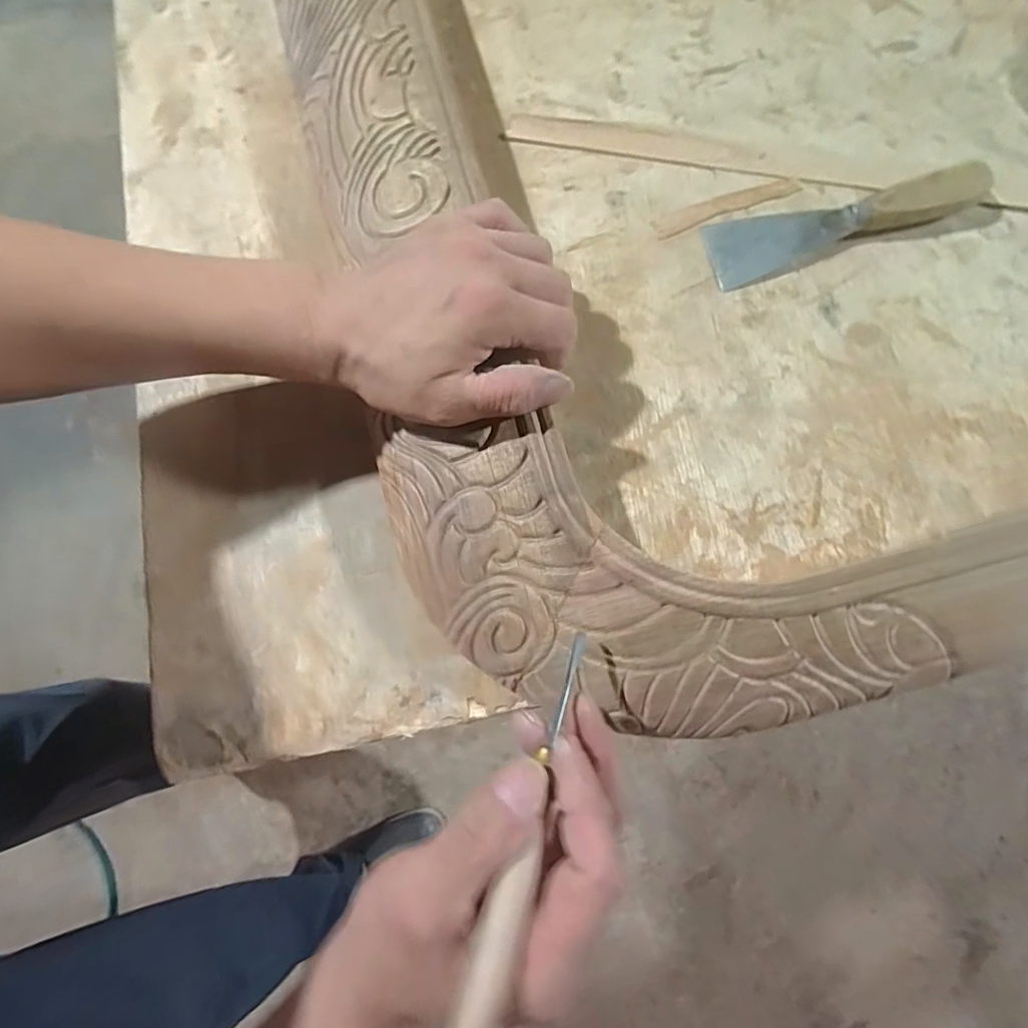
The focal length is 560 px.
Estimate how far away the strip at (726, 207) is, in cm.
35.0
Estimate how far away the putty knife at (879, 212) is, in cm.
33.7
